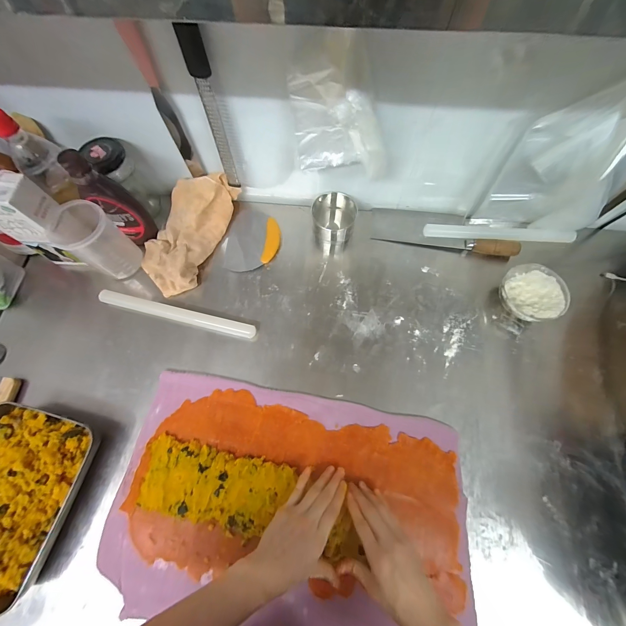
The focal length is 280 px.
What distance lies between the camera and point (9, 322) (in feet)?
1.94

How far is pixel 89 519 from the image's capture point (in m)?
0.47

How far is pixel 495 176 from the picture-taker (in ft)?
1.82

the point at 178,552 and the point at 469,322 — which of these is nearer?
the point at 178,552

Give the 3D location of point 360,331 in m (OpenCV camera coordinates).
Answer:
(0.095, 0.037, 0.565)

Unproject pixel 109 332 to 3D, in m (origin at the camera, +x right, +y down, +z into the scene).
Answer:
(-0.410, 0.040, 0.575)

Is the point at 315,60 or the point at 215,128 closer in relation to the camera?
the point at 315,60

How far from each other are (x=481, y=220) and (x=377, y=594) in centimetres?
71.3

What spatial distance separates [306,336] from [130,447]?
378mm

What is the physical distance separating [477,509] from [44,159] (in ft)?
3.15

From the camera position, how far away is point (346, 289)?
23.46 inches

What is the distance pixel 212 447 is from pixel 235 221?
0.47m

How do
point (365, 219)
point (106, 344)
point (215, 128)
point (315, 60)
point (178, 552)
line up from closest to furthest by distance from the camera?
point (315, 60) → point (178, 552) → point (215, 128) → point (106, 344) → point (365, 219)

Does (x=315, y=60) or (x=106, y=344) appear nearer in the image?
(x=315, y=60)

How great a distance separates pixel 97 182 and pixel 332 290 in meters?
0.46

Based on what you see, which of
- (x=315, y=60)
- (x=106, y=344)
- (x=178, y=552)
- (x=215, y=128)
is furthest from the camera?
(x=106, y=344)

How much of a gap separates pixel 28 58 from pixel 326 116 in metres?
0.63

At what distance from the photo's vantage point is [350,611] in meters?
0.41

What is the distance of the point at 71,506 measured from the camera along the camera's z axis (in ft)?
1.52

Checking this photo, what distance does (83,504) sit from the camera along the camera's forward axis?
1.553 feet

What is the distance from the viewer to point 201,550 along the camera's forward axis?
1.453 feet

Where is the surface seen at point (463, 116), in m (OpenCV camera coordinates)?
(0.247, -0.323, 0.467)

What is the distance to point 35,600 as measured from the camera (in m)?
0.44
